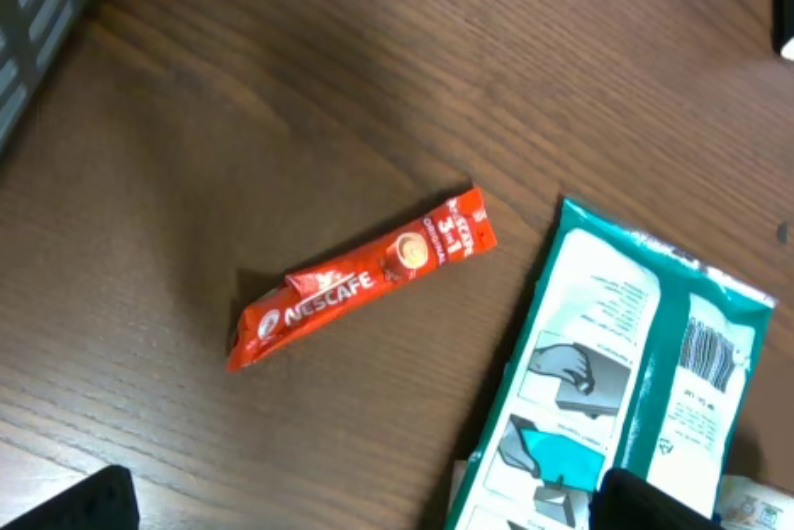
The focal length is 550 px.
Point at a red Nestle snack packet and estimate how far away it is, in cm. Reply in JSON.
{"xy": [324, 291], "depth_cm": 26.2}
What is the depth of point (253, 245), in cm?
26.7
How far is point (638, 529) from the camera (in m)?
0.079
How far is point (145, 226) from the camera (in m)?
0.252
